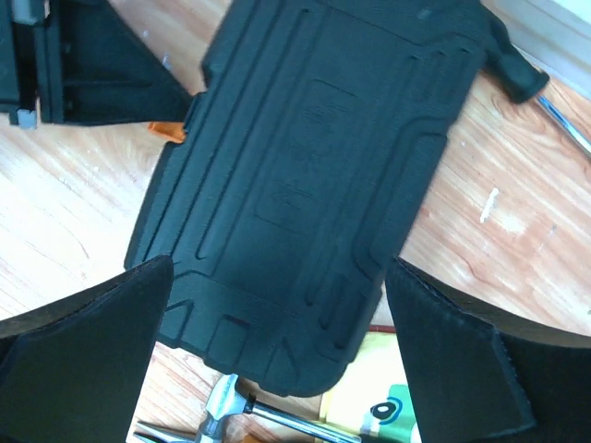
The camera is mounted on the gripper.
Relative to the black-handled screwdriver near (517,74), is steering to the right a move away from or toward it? Toward
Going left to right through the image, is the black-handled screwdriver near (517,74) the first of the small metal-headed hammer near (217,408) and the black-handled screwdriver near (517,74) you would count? No
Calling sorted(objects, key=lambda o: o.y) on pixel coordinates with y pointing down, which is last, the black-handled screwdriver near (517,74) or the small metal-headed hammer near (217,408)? The small metal-headed hammer
